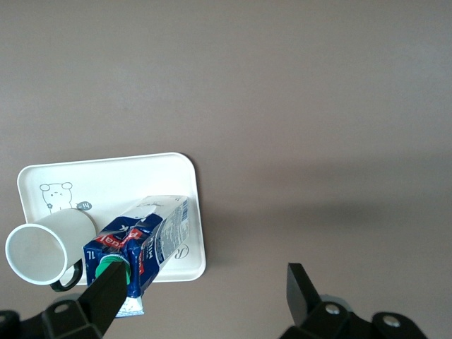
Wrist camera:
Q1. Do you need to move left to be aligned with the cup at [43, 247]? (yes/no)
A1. yes

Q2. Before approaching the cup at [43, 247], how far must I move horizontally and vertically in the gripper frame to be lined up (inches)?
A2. Aligning the claw with the cup at [43, 247] in gripper coordinates takes 11.6 in left and 4.0 in down.

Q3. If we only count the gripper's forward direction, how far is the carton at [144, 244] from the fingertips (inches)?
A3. The fingertips would draw even with the carton at [144, 244] after a forward move of 4.8 in.

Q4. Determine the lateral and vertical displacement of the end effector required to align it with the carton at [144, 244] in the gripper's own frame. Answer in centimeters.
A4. The sideways and vertical offset from the gripper's axis to the carton at [144, 244] is 7.6 cm left and 3.3 cm down.

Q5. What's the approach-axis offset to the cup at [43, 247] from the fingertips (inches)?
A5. The approach-axis offset between the TCP and the cup at [43, 247] is 11.1 in.

